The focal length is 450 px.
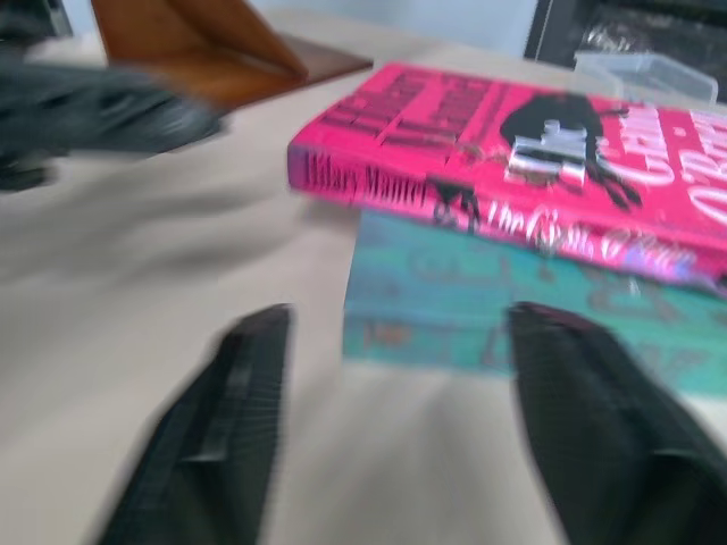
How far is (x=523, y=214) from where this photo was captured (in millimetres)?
201

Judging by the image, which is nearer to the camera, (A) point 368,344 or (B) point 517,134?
(A) point 368,344

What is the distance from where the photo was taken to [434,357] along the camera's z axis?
0.186m

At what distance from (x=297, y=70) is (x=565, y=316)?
1.406 ft

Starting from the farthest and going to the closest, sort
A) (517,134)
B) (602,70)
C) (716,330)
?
(602,70), (517,134), (716,330)

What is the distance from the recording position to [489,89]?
0.981 feet

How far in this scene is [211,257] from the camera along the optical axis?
24.3 cm

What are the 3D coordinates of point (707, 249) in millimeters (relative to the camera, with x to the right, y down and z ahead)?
(143, -9, 180)

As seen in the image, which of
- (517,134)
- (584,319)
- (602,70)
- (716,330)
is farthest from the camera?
(602,70)

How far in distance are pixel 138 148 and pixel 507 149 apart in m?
0.177

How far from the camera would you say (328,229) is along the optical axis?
0.268 meters

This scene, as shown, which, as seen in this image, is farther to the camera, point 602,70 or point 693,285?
point 602,70

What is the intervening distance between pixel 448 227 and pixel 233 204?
0.139m

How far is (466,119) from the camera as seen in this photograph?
26.1 cm

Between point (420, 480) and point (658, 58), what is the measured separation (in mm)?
507

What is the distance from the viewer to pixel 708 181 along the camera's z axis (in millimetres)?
220

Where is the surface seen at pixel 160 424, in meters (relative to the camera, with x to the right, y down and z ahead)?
(-0.029, 0.022, 0.065)

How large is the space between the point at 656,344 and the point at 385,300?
104mm

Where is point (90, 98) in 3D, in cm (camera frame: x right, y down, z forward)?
(-9.2, -6.0, 15.3)

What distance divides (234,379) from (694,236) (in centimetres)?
19.8

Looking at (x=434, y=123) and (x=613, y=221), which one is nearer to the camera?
(x=613, y=221)

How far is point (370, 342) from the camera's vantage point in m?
0.185

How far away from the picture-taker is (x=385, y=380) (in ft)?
0.608
